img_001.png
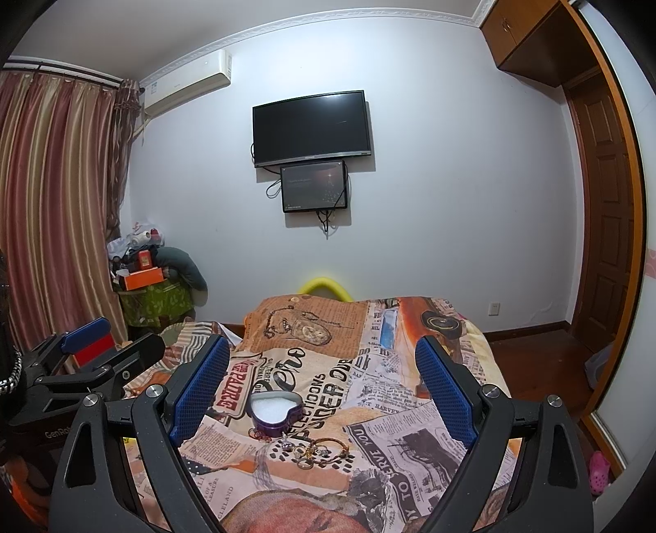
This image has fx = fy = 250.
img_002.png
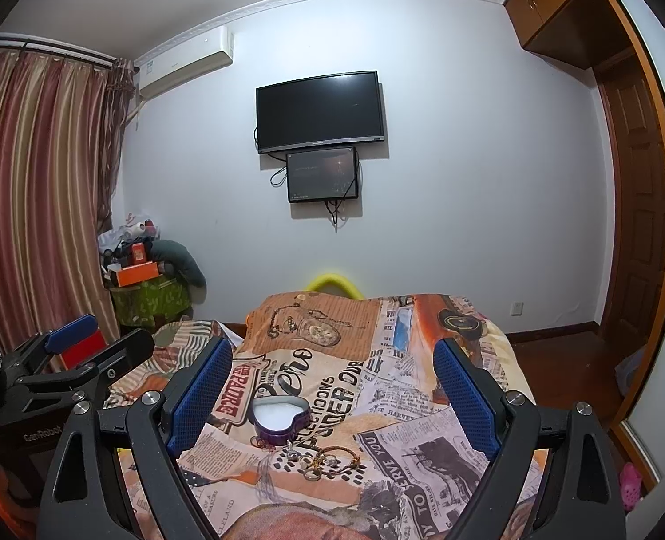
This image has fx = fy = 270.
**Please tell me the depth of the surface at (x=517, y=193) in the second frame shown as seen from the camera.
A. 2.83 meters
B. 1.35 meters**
B

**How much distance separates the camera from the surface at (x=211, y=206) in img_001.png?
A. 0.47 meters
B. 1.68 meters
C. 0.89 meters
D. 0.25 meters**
B

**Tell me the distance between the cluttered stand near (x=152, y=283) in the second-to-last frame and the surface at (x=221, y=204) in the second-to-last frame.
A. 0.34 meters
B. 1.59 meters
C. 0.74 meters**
C

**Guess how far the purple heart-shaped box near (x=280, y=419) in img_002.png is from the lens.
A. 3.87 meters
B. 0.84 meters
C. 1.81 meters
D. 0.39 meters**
D

